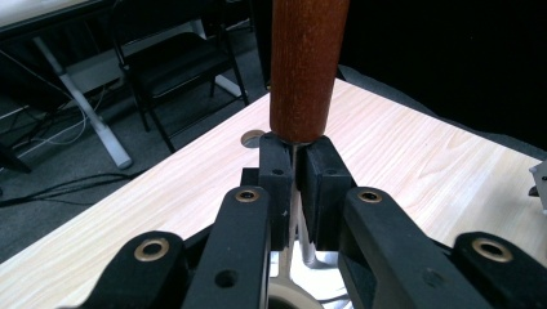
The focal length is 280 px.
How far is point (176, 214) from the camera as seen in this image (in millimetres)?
420

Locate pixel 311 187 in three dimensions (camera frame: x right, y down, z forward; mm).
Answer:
(12, 11, 88)

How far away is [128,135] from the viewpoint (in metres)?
1.615

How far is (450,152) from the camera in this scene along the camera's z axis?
0.444m

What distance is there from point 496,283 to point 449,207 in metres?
0.387

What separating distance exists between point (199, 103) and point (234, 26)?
101.7 centimetres

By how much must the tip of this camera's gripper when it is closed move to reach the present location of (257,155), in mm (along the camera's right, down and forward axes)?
(-36, -5, 373)

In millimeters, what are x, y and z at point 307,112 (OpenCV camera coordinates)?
(12, -14, 93)

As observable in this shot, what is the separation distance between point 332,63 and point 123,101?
2094mm

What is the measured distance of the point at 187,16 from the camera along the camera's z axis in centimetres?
106.5

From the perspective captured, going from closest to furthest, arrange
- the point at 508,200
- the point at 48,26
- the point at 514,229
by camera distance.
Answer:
the point at 514,229, the point at 508,200, the point at 48,26

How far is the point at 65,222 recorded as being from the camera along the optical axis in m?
1.250

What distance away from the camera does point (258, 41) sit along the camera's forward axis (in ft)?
4.804

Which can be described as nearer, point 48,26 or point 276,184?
point 276,184

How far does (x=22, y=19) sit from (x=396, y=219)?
113.2cm

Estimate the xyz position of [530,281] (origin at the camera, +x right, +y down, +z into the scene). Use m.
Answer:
(0.048, 0.024, 0.051)

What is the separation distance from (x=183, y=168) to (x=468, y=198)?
1.444ft

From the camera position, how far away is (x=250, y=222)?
6.5 centimetres

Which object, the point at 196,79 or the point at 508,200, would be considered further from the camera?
the point at 196,79

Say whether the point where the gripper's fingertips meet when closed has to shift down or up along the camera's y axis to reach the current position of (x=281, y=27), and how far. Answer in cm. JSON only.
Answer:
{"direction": "up", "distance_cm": 4.3}

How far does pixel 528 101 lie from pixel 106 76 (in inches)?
72.96

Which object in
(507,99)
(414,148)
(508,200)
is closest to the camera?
(508,200)

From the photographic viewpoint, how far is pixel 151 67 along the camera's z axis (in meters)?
1.181

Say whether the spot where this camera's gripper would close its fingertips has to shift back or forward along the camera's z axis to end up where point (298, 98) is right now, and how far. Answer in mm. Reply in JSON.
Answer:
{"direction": "back", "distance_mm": 23}

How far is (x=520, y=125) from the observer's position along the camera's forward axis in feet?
3.091

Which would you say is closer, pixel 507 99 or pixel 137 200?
pixel 137 200

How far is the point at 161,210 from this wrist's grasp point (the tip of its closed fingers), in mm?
372
